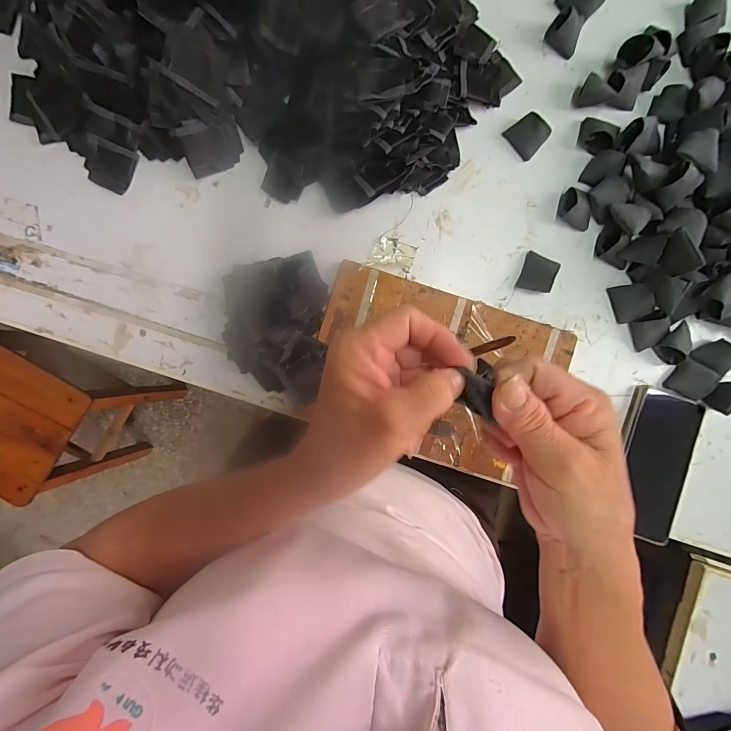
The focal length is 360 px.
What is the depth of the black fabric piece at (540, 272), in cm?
39.8
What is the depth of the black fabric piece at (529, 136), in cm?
40.5
